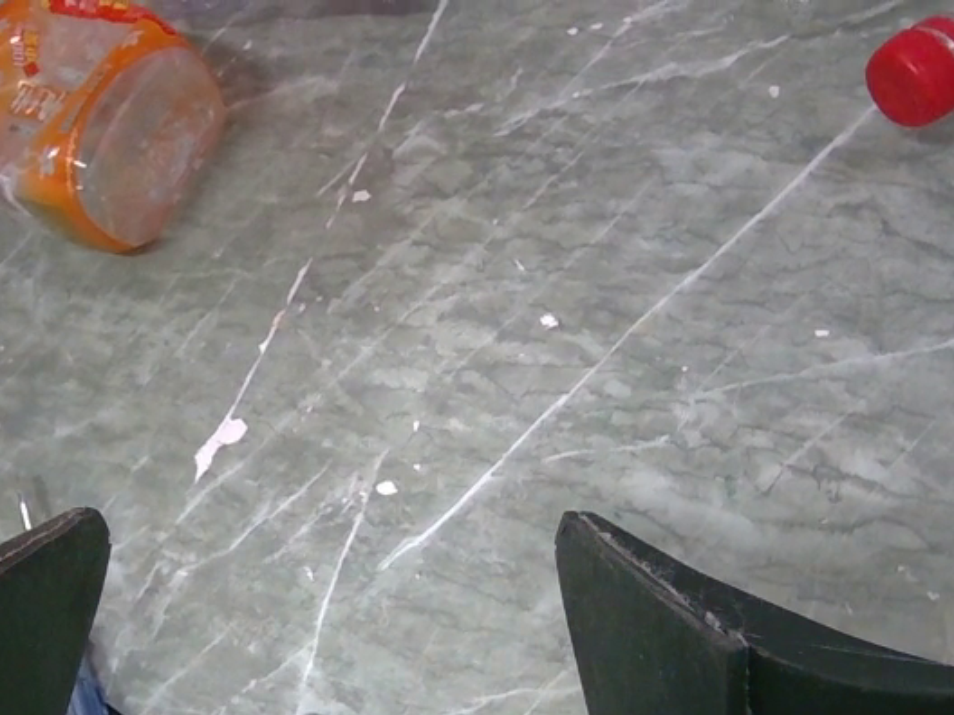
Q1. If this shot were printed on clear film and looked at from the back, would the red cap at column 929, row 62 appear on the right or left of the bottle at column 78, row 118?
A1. left

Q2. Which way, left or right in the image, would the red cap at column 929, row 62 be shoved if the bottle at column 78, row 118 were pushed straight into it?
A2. right

